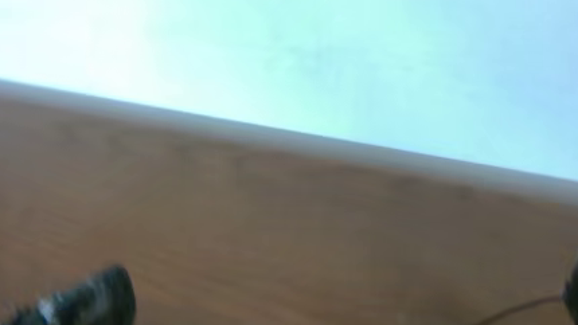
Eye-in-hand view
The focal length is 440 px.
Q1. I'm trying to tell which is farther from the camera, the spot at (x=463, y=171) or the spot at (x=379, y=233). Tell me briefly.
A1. Farther: the spot at (x=463, y=171)

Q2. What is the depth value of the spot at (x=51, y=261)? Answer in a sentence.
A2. I'd say 51 cm.

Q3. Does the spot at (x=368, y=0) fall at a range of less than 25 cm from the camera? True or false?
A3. False.

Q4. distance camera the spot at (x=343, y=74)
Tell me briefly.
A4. Close to 65 cm.

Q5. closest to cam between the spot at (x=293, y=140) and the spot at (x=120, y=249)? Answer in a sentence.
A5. It's the spot at (x=120, y=249).

